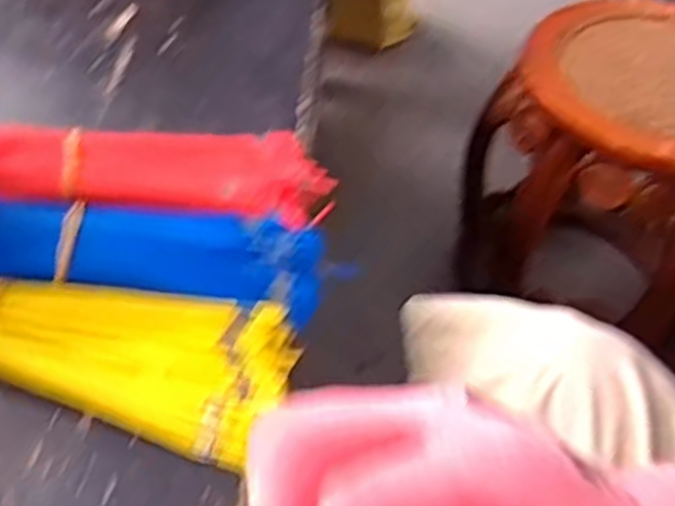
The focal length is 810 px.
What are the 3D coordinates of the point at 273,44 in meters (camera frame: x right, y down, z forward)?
(-0.054, -0.177, 0.675)

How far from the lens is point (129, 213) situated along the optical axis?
498mm

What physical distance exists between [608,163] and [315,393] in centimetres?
77.0

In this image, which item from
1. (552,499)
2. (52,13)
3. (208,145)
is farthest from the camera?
(52,13)

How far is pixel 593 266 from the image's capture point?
126.9 cm

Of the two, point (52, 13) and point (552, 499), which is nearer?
point (552, 499)

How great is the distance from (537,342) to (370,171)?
810 mm

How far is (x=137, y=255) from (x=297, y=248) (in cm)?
9.6

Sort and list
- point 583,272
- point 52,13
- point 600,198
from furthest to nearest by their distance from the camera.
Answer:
point 583,272 → point 600,198 → point 52,13

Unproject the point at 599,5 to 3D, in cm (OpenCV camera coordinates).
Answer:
(32.0, -30.6, 103.9)

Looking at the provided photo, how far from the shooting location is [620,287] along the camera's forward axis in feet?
4.10

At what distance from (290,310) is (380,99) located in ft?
3.56

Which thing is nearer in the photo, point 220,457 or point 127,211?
point 220,457

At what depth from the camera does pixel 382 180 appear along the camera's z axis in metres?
1.31

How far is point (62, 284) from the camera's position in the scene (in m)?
0.46

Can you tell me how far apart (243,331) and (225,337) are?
1.1 centimetres

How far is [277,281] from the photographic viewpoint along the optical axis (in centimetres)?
47.3

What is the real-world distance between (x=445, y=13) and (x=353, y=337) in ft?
4.40

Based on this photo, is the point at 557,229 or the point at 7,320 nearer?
the point at 7,320

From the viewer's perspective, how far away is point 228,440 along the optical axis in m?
0.42

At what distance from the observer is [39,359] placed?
431 millimetres

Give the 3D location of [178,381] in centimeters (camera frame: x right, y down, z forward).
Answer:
(-8.7, 7.0, 43.7)

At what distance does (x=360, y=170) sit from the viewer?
128.8cm
